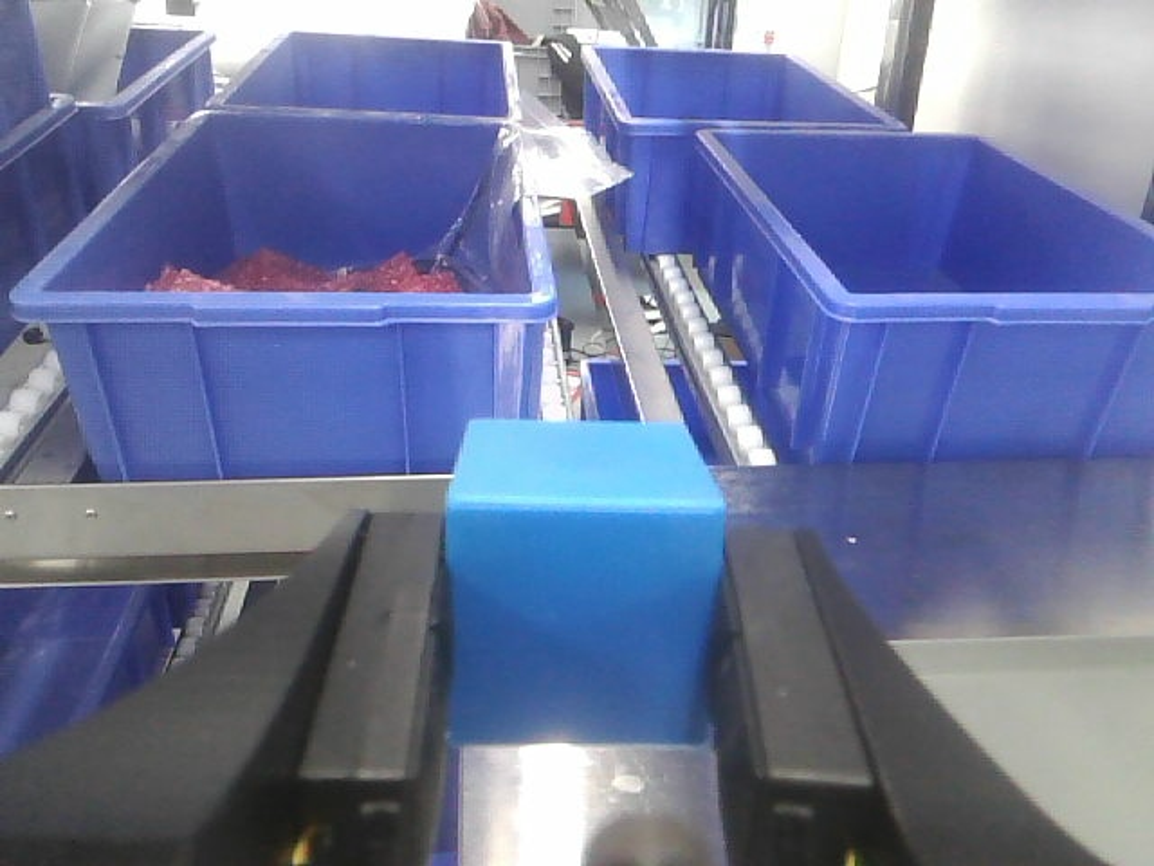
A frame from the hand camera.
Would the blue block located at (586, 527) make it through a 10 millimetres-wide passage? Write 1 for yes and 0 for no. 0
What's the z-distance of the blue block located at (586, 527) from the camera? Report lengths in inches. That's 4 inches.
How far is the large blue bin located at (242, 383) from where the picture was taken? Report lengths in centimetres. About 62 centimetres from the camera.
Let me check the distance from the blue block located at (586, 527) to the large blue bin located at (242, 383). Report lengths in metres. About 0.56 metres.
